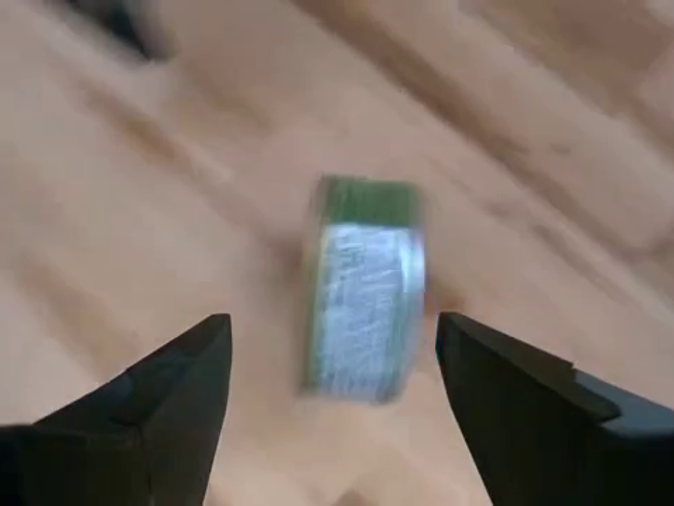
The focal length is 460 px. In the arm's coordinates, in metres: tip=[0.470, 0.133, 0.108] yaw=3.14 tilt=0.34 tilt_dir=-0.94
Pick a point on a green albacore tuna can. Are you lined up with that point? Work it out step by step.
Green albacore tuna can: pixel (365, 245)
Where the gripper would land: (353, 305)
Gap right in the picture ≈ 0.003 m
Gap up in the picture ≈ 0.018 m
Picture right, in the arm's axes = (cos(yaw), sin(yaw)) = (cos(3.14), sin(3.14)) = (-1.000, 0.002)
Picture up, in the arm's axes = (-sin(yaw), cos(yaw)) = (-0.002, -1.000)
Move = gap right * picture right + gap up * picture up = 0.003 * (-1.000, 0.002) + 0.018 * (-0.002, -1.000) = (-0.003, -0.018) m
Target = tip + move = (0.470, 0.133) + (-0.003, -0.018) = (0.467, 0.115) m
Distance to move = sqrt((-0.003)^2 + (-0.018)^2) = 0.018 m
Lined up (within 0.02 m)? 0.018 < 0.02, so yes
